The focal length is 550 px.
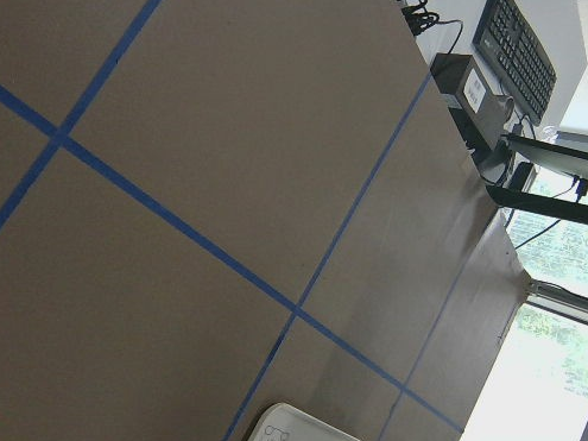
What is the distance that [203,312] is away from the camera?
60.2 cm

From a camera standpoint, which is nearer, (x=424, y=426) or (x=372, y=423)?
(x=372, y=423)

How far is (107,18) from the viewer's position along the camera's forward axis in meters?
0.437

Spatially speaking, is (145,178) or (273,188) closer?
(145,178)

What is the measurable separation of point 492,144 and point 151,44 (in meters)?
0.836

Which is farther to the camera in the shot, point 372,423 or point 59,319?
point 372,423

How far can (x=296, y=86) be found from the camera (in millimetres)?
615

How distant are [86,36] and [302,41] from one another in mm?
252

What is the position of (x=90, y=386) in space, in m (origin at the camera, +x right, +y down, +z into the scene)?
(-0.192, 0.157, 0.521)

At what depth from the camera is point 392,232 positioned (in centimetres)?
84.7

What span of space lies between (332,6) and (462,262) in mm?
613

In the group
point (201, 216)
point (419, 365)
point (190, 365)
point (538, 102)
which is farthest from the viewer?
point (538, 102)

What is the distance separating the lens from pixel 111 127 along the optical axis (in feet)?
1.523

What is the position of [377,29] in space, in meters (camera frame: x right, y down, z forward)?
(0.105, -0.242, 0.693)

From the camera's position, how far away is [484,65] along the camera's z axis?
113.0 centimetres

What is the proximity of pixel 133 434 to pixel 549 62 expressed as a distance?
1252 millimetres

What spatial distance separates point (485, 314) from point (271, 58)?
86.2 centimetres

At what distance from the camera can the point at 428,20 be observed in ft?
2.856

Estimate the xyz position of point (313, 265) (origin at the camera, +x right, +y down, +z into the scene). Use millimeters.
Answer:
(25, 59, 725)

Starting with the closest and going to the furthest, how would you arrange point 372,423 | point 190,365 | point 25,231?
point 25,231
point 190,365
point 372,423

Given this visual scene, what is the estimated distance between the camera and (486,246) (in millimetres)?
1128

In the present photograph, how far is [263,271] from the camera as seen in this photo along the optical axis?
656mm

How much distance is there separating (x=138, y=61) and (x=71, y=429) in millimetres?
345
